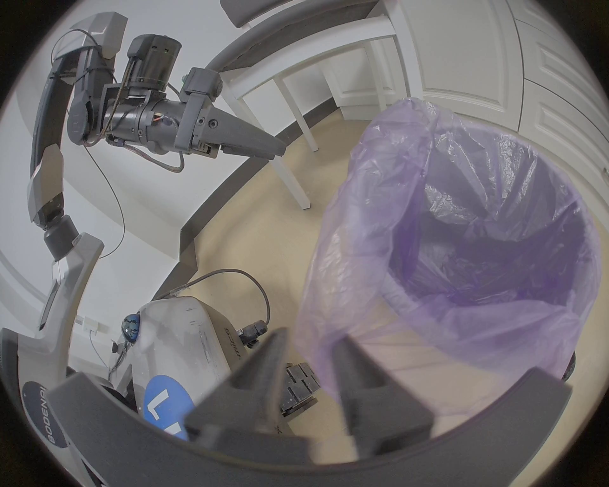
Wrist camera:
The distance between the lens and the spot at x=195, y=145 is 108 mm.
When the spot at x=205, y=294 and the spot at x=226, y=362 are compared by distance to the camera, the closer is the spot at x=226, y=362.
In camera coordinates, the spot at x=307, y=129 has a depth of 621 mm.
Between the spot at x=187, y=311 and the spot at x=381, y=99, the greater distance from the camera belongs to the spot at x=381, y=99.
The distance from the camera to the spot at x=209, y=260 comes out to 628 mm.
